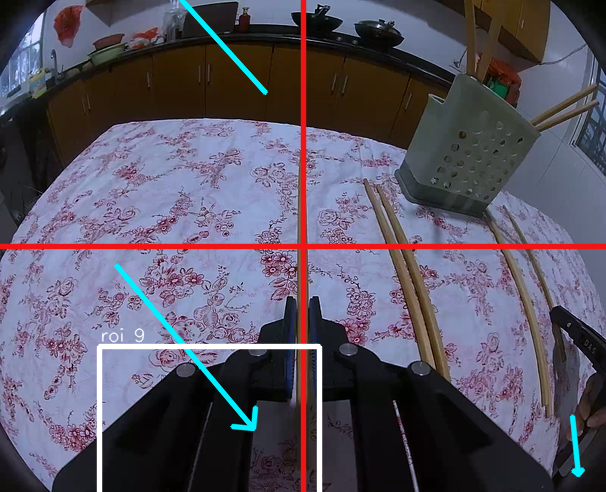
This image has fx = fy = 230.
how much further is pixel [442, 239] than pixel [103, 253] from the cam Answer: Roughly 66 millimeters
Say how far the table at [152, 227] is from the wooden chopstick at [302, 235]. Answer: Roughly 115 millimeters
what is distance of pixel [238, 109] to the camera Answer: Roughly 1178 millimeters
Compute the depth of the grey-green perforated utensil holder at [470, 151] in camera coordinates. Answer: Roughly 170 millimeters
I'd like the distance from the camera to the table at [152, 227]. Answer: Roughly 151 millimeters
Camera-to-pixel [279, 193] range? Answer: Roughly 196 millimeters
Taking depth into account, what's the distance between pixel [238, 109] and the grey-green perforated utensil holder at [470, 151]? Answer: Roughly 1347 millimeters
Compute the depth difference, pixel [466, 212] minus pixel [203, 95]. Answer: Roughly -850 millimeters
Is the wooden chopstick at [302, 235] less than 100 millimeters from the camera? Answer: Nope
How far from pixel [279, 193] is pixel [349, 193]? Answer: Roughly 66 millimeters
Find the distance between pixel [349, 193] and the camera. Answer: Roughly 213 millimeters
